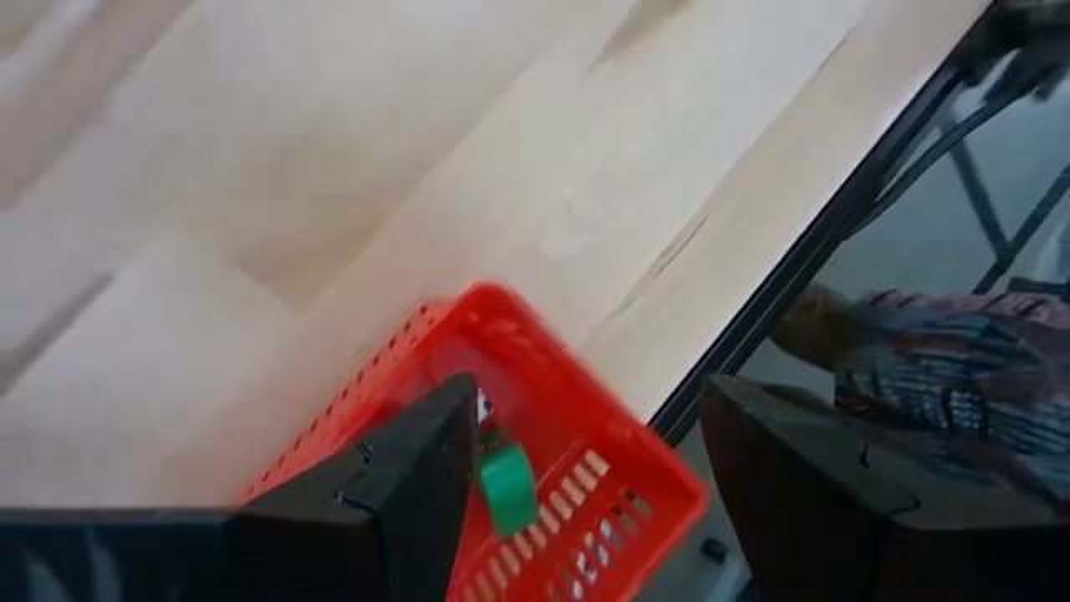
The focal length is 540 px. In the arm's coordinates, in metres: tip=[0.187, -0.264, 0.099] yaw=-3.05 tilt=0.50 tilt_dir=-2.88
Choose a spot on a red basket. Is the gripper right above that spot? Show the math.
Red basket: at (520, 310)
Going straight down, the gripper lands at: (441, 297)
Error right in the image ≈ 0.002 m
Error up in the image ≈ 0.011 m (as if seen from straight overhead; perspective puts the point's pixel below the landing spot)
Image right, in the arm's axes = (cos(yaw), sin(yaw)) = (cos(-3.05), sin(-3.05)) = (-0.996, -0.091)
Image up, in the arm's axes = (-sin(yaw), cos(yaw)) = (0.091, -0.996)
Move = error right × image right + error up × image up = 0.002 × (-0.996, -0.091) + 0.011 × (0.091, -0.996) = (-0.001, -0.011) m
New position = tip + move = (0.187, -0.264) + (-0.001, -0.011) = (0.186, -0.275) m
Length of the move = √((-0.001)² + (-0.011)²) = 0.011 m
Lined up (within 0.02 m)? 0.011 < 0.02, so yes
